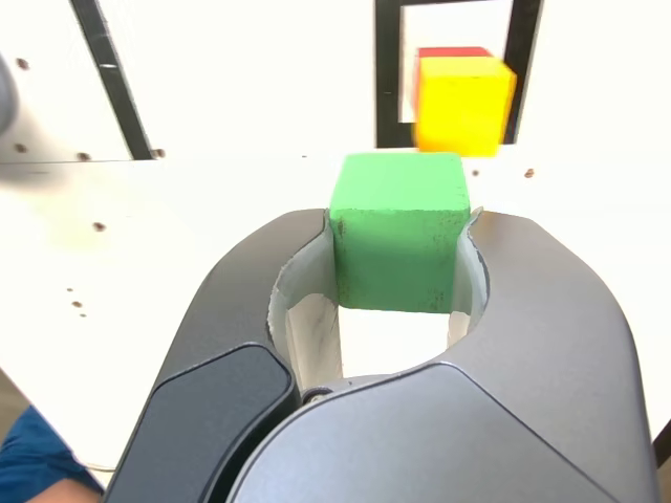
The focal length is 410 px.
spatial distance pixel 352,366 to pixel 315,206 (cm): 20
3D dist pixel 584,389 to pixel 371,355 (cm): 38
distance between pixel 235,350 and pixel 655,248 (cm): 37
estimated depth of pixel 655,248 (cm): 32
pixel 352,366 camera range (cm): 44
